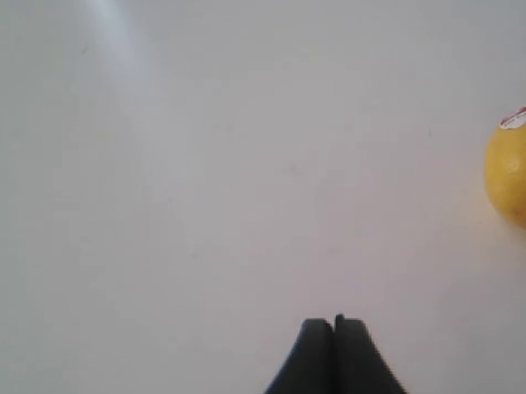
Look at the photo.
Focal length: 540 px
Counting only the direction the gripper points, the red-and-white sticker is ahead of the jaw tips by 15 centimeters.
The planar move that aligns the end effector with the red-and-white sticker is 9 centimeters to the right and 2 centimeters up.
